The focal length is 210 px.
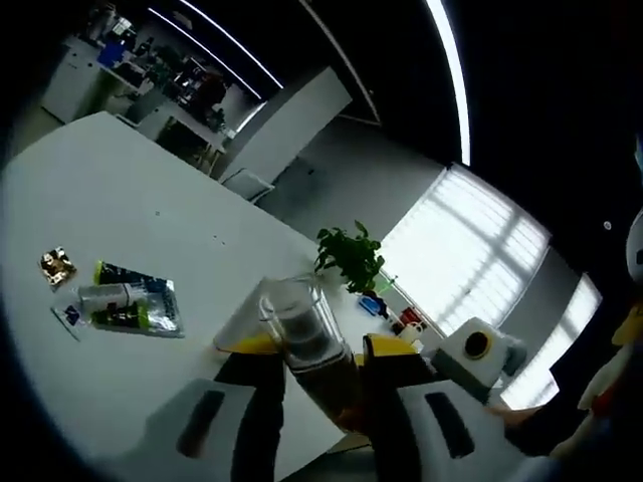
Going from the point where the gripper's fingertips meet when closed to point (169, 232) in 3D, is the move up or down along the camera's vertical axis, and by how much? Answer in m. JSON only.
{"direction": "up", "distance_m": 0.069}

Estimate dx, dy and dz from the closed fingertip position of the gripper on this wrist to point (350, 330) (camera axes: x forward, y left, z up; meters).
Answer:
(0.659, -0.099, -0.309)

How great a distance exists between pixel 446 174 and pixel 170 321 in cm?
306.9

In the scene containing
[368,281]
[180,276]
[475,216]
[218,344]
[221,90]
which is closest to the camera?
[218,344]

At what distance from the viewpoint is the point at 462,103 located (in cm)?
130.5

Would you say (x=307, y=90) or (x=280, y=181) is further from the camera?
(x=280, y=181)

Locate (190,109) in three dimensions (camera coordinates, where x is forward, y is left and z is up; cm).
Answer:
(254.1, 230.2, 221.3)

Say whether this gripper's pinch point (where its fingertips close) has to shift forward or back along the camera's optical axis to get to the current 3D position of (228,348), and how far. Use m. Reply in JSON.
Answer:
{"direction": "forward", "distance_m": 0.144}

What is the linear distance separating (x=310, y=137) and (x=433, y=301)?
2.81m

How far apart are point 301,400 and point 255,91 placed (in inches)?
245.06

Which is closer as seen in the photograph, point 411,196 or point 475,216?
point 475,216

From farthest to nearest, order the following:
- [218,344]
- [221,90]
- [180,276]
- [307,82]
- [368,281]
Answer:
[221,90] > [307,82] > [368,281] > [180,276] > [218,344]

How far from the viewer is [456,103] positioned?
1370 mm

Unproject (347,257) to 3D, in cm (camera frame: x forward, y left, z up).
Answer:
(97.9, -9.9, -8.1)

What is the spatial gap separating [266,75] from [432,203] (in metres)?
5.13

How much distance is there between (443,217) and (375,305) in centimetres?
171.3

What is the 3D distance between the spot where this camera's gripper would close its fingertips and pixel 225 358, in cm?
26.9

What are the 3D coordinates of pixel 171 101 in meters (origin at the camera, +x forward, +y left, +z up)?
(2.002, 2.305, 2.062)

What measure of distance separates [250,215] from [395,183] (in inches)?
90.51

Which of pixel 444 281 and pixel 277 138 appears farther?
pixel 277 138

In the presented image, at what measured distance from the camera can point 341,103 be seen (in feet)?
9.18

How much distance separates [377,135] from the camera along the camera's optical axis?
10.493ft

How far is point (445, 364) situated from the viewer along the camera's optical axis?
0.15m

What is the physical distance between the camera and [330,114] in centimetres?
284.5

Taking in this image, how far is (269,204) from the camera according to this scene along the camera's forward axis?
380.4 cm

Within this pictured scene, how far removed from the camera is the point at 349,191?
3.07m

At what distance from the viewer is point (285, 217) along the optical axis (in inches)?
137.39
